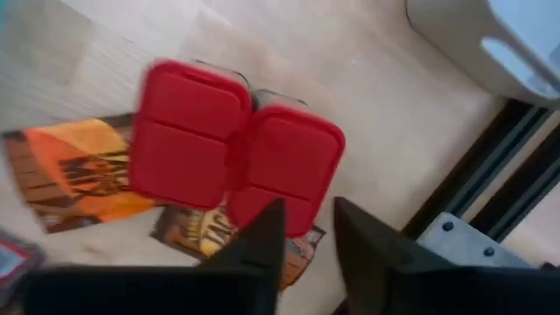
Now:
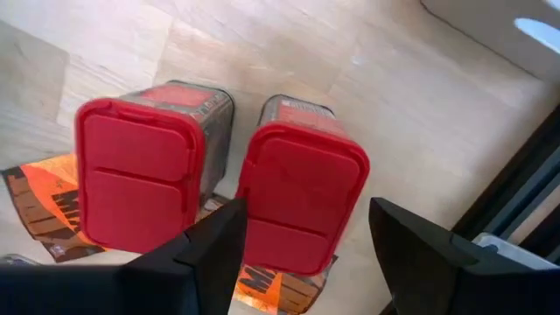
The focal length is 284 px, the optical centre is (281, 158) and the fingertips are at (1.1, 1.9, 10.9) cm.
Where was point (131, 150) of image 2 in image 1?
[192, 107]
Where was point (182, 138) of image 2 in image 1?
[237, 100]
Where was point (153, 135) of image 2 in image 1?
[214, 95]
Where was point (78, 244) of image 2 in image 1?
[76, 213]
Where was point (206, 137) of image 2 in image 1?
[251, 104]
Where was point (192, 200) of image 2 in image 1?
[235, 156]
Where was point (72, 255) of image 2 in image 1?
[66, 226]
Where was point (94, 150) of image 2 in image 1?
[158, 104]
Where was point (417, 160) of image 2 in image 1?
[392, 148]
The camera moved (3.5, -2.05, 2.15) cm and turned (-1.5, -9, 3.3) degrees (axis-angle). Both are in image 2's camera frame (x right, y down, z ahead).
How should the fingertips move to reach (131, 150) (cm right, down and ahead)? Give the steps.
In image 1: (192, 107)
Lens distortion: small
Corrected for the turn = (192, 107) rotated by (1.5, 9, -3.3) degrees = (236, 105)
Parallax in x = 236 - 131 = 105 px
Pixels from centre = 236 - 281 = -45 px
Depth = (focal length · move right - pixels from centre · move ahead) / parallax = (284 · 3.5 - (-45) · 2.15) / 105 = (994 - (-96.75)) / 105 = 1090.75 / 105 = 10.4 cm
Right of the camera = (x - centre x) · depth / focal length = (131 - 281) · 10.4 / 284 = -5.5 cm
Down from the camera = (y - centre y) · depth / focal length = (150 - 158) · 10.4 / 284 = -0.3 cm
From the fingertips = (right, down, depth) - fingertips = (-5.5, -0.3, 10.4) - (1.1, 1.9, 10.9) = (-6.6, -2.2, -0.5) cm
Between the fingers? no
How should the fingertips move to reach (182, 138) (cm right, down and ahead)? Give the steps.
In image 1: (237, 100)
Lens distortion: small
Corrected for the turn = (237, 100) rotated by (1.5, 9, -3.3) degrees = (278, 94)
Parallax in x = 278 - 182 = 96 px
Pixels from centre = 278 - 281 = -3 px
Depth = (focal length · move right - pixels from centre · move ahead) / parallax = (284 · 3.5 - (-3) · 2.15) / 96 = (994 - (-6.45)) / 96 = 1000.45 / 96 = 10.4 cm
Right of the camera = (x - centre x) · depth / focal length = (182 - 281) · 10.4 / 284 = -3.6 cm
Down from the camera = (y - centre y) · depth / focal length = (138 - 158) · 10.4 / 284 = -0.7 cm
From the fingertips = (right, down, depth) - fingertips = (-3.6, -0.7, 10.4) - (1.1, 1.9, 10.9) = (-4.7, -2.6, -0.5) cm
Between the fingers? no
